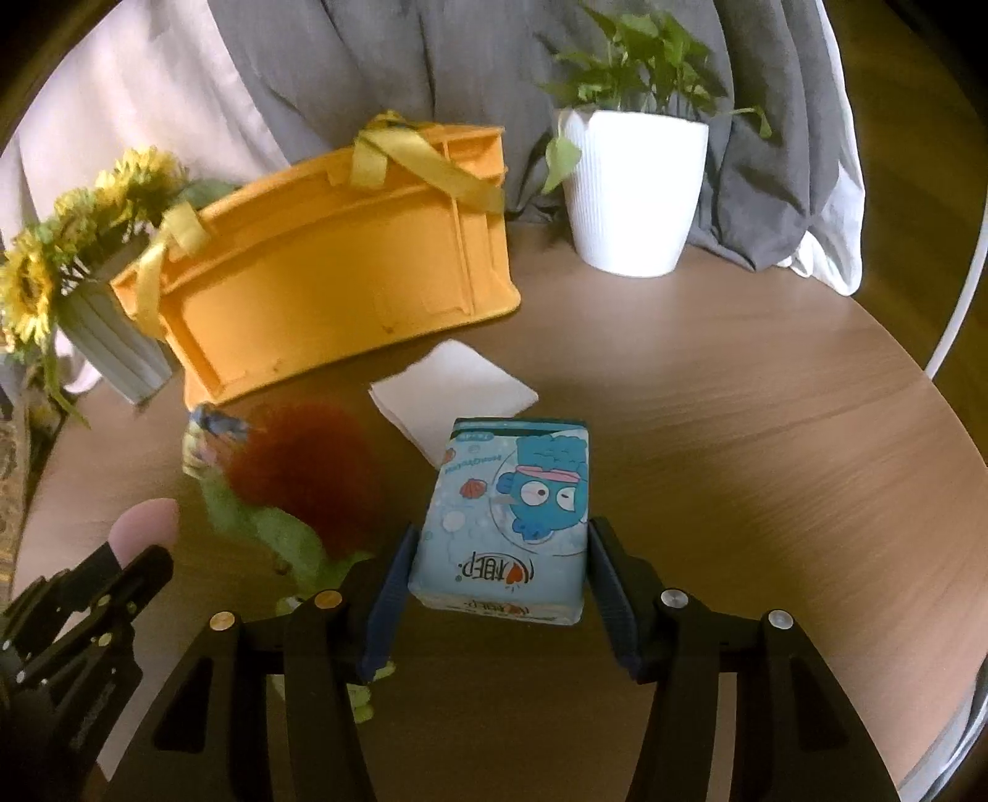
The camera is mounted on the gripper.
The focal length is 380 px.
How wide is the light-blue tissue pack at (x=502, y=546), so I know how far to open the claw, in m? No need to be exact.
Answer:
0.05 m
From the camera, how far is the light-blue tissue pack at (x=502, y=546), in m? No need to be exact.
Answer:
0.10 m
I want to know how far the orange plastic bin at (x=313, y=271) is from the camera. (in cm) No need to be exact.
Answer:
21 cm
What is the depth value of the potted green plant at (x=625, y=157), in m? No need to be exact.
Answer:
0.22 m
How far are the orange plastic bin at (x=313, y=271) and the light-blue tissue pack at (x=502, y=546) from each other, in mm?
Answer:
209 mm
